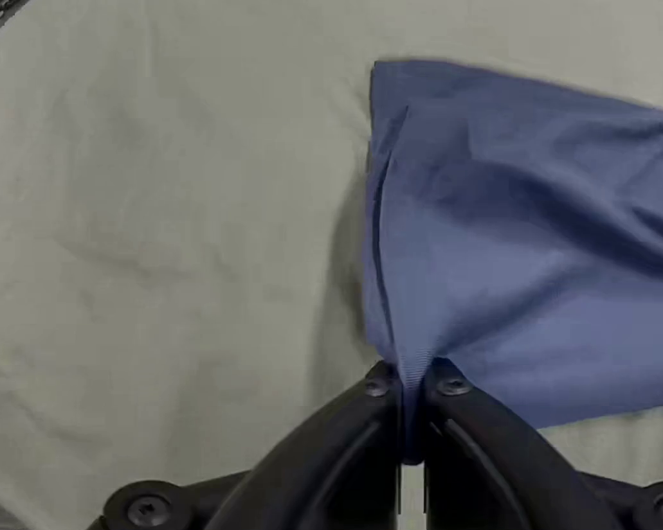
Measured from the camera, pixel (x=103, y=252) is 22 cm away.
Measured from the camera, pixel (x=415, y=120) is 22 cm away.
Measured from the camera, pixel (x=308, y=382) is 18 cm away.
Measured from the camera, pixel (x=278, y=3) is 31 cm away.
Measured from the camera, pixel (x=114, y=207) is 23 cm away.
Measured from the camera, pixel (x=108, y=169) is 24 cm away.
